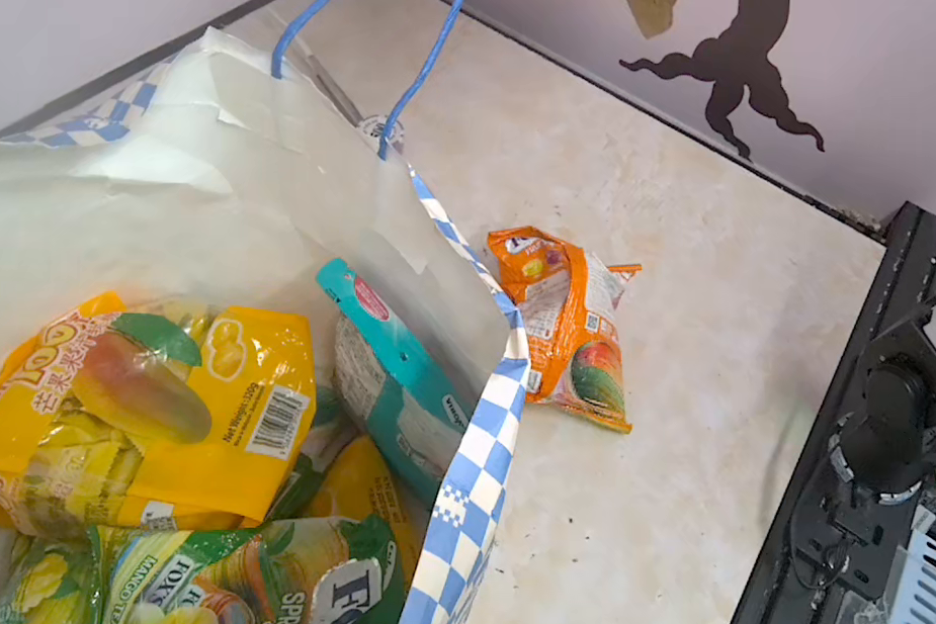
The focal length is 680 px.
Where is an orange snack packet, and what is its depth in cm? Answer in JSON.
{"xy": [564, 286], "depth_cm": 50.8}
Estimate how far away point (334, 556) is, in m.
0.36
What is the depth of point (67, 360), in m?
0.37
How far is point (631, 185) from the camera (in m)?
0.68
